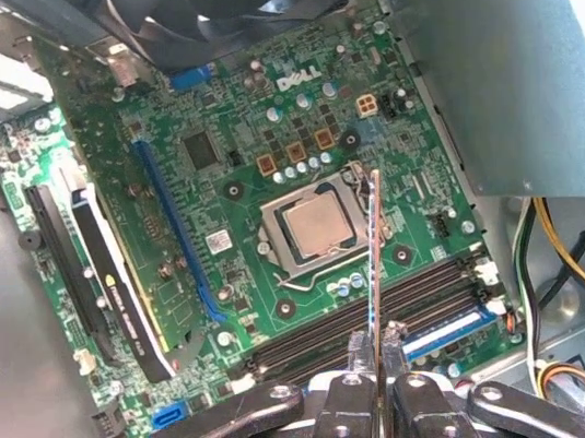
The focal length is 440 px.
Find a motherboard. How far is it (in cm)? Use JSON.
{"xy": [190, 205], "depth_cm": 25.3}
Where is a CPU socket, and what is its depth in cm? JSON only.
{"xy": [314, 225], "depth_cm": 25.1}
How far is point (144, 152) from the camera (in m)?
0.242
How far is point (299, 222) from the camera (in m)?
0.250
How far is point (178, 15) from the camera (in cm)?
17.3
